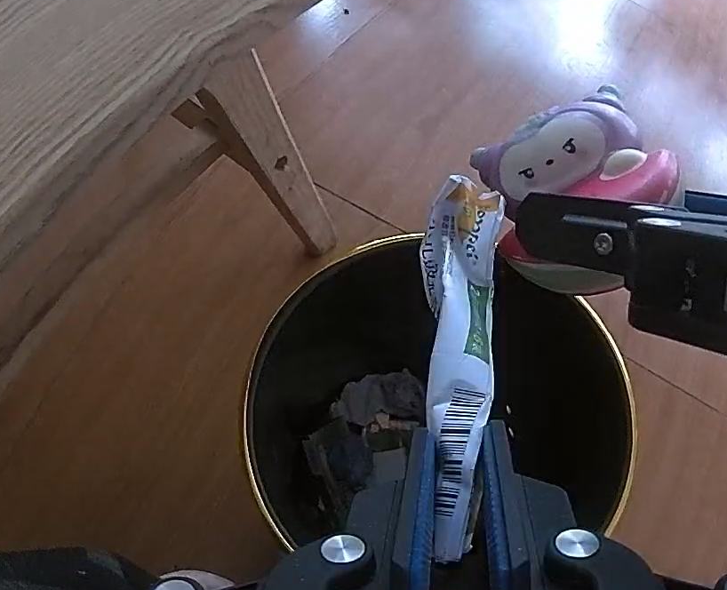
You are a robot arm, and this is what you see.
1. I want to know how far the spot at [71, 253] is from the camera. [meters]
0.384m
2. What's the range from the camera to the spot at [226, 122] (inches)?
14.2in
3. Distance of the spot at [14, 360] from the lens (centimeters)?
35.6cm
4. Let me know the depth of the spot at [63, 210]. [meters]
0.155m
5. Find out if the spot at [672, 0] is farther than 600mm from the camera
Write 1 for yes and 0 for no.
1
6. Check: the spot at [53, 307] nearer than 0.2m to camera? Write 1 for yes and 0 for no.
0
